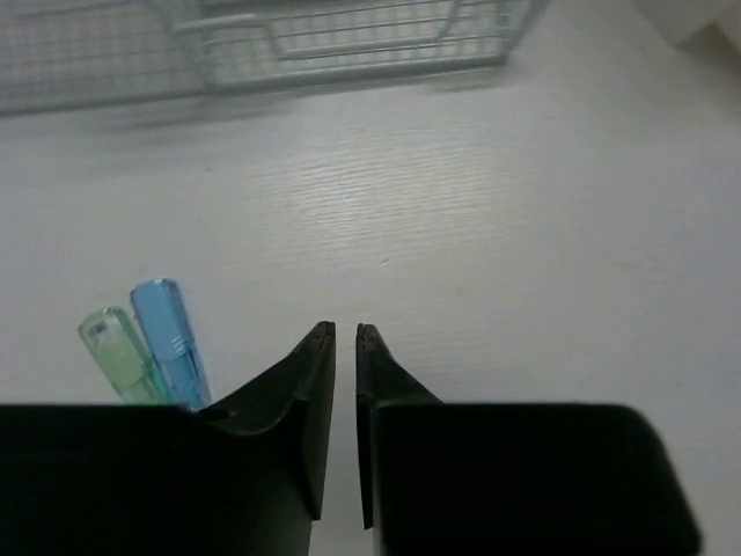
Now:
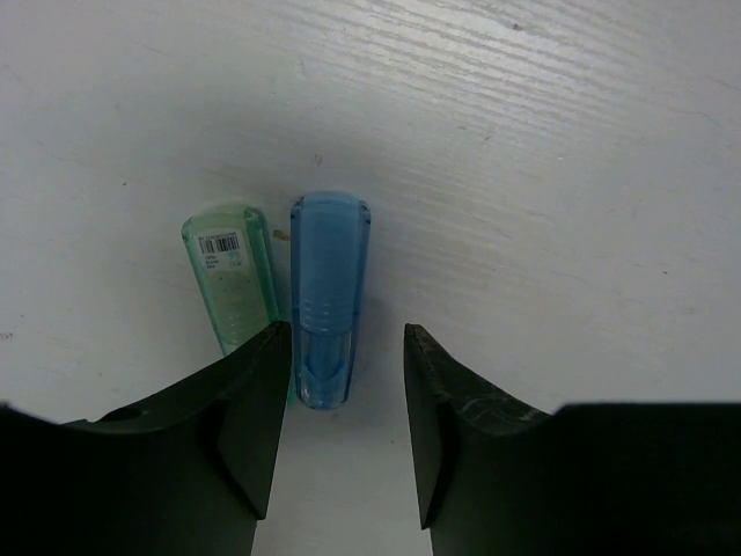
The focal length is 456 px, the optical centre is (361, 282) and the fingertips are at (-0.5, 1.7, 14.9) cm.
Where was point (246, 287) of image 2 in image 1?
[119, 349]
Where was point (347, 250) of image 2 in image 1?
[163, 305]
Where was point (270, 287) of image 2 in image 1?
[142, 345]
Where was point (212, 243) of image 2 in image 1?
[93, 330]
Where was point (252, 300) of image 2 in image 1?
[125, 355]
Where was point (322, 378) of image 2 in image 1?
[183, 389]
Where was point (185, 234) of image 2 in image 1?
[81, 334]
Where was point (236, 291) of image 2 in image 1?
[116, 353]
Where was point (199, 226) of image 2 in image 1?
[84, 324]
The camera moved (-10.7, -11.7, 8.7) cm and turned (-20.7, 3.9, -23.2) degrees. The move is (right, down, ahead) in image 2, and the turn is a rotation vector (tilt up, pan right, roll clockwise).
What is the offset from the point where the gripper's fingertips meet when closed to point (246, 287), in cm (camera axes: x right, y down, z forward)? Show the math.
Match in image 1: (119, 349)
Lens distortion: small
With the camera's turn undone = (119, 349) rotated by (20.7, -3.9, 23.2) degrees = (91, 67)
Parallax in y = 67 - 287 = -220 px
Pixels from centre = 67 - 282 = -215 px
Depth = (focal length * move down - pixels from centre * move ahead) / parallax = (456 * (-11.7) - (-215) * 8.7) / (-220) = (-5335.2 - (-1870.5)) / (-220) = -3464.7 / (-220) = 15.7 cm
Right of the camera = (x - centre x) * depth / focal length = (246 - 361) * 15.7 / 456 = -4.0 cm
Down from the camera = (y - centre y) * depth / focal length = (287 - 282) * 15.7 / 456 = 0.2 cm
From the fingertips = (right, down, depth) - fingertips = (-4.0, 0.2, 15.7) - (-0.5, 1.7, 14.9) = (-3.5, -1.5, 0.8) cm
Between the fingers? no
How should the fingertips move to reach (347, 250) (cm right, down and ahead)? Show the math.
Match in image 1: (163, 305)
Lens distortion: small
With the camera's turn undone = (163, 305) rotated by (20.7, -3.9, 23.2) degrees = (150, 39)
Parallax in y = 39 - 250 = -211 px
Pixels from centre = 39 - 282 = -243 px
Depth = (focal length * move down - pixels from centre * move ahead) / parallax = (456 * (-11.7) - (-243) * 8.7) / (-211) = (-5335.2 - (-2114.1)) / (-211) = -3221.1 / (-211) = 15.3 cm
Right of the camera = (x - centre x) * depth / focal length = (347 - 361) * 15.3 / 456 = -0.5 cm
Down from the camera = (y - centre y) * depth / focal length = (250 - 282) * 15.3 / 456 = -1.1 cm
From the fingertips = (right, down, depth) - fingertips = (-0.5, -1.1, 15.3) - (-0.5, 1.7, 14.9) = (0.0, -2.8, 0.4) cm
Between the fingers? no
